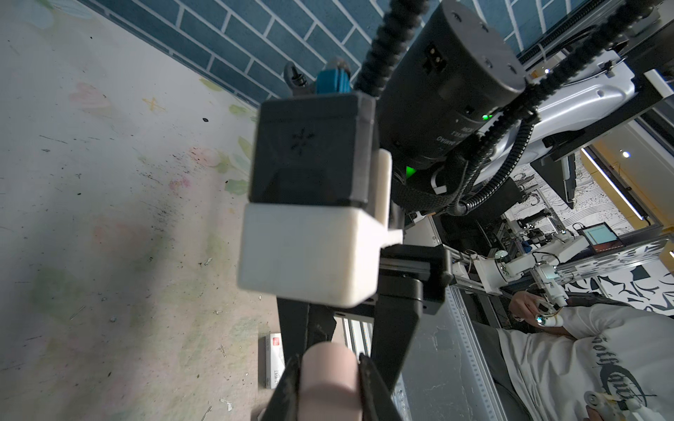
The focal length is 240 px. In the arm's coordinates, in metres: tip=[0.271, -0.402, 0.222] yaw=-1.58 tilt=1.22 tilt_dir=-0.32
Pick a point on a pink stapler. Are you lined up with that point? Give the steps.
Pink stapler: pixel (328, 375)
Spot straight below the gripper: (183, 397)
Offset right in the image ≈ -0.013 m (measured parallel to the ground, though from here the point appears right of the landing spot)
Offset up in the image ≈ -0.006 m (measured parallel to the ground, though from here the point appears above the landing spot)
Image right, in the arm's axes = (cos(yaw), sin(yaw)) = (cos(-1.58), sin(-1.58)) = (-0.009, -1.000)
Image up, in the arm's axes = (-sin(yaw), cos(yaw)) = (1.000, -0.009)
Move = offset right × image right + offset up × image up = -0.013 × (-0.009, -1.000) + (-0.006) × (1.000, -0.009) = (-0.006, 0.013) m
Goal = tip + move = (0.271, -0.402) + (-0.006, 0.013) = (0.265, -0.389) m
Length of the move = √((-0.006)² + 0.013²) = 0.014 m
Lined up (within 0.02 m)? 0.014 < 0.02, so yes
